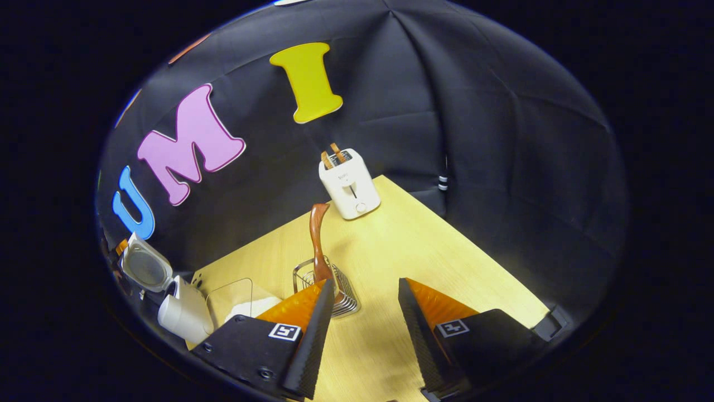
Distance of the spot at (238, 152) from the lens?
0.402 meters

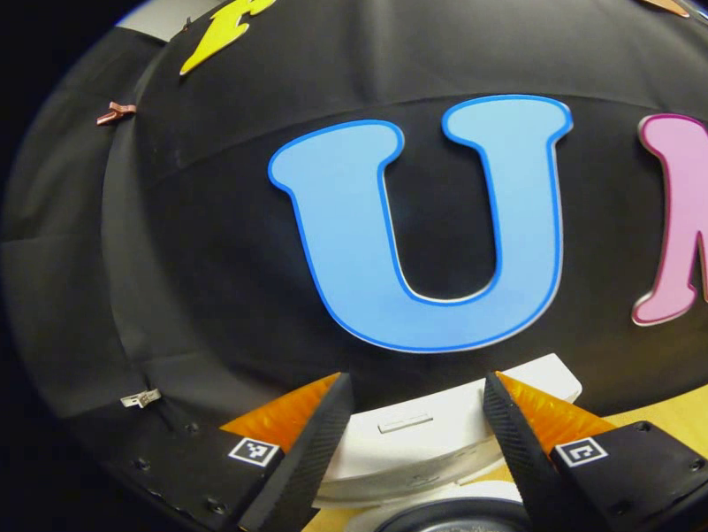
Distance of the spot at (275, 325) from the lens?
0.427 meters

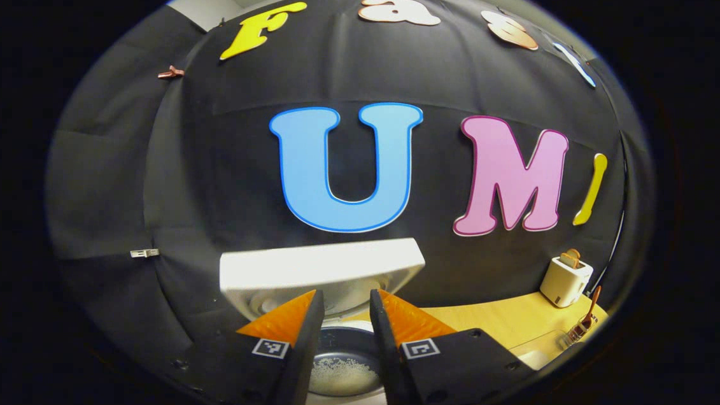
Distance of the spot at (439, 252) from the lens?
0.474 meters

